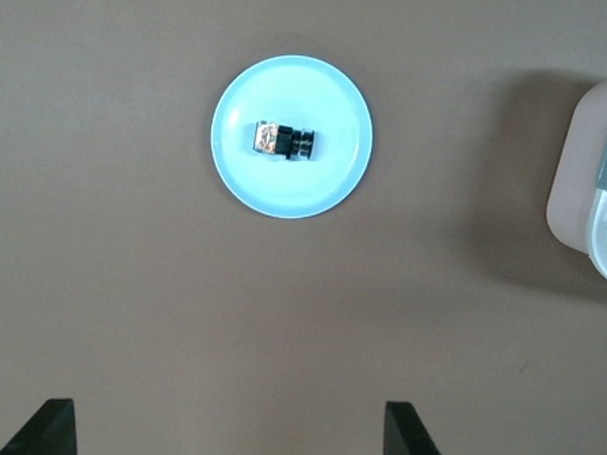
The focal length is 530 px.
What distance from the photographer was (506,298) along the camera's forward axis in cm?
67.0

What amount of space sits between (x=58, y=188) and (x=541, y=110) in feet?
1.914

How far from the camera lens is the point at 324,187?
0.629m

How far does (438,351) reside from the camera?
26.59 inches

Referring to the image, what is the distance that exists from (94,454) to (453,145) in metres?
0.604

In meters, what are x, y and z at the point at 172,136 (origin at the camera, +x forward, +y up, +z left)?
(0.618, 0.109, 0.156)

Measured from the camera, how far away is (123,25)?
595 mm

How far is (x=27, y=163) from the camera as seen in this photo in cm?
61.1

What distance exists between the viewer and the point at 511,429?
27.43 inches

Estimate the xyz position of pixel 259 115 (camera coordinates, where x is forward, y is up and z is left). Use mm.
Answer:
(613, 131, 52)

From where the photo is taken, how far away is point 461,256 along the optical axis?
0.659 m

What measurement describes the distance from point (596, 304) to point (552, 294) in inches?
2.29

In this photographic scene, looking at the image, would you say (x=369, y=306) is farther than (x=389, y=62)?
Yes

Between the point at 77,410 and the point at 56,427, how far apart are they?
1.993 feet

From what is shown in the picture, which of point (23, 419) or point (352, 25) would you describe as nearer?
point (352, 25)

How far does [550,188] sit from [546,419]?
11.73 inches

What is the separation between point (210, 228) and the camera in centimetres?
63.6

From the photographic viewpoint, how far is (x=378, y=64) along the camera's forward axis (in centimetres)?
62.0

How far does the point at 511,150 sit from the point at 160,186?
0.421 metres

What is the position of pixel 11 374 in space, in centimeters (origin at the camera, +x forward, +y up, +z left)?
(64.8, -19.1, 37.8)

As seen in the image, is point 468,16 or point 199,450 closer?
point 468,16
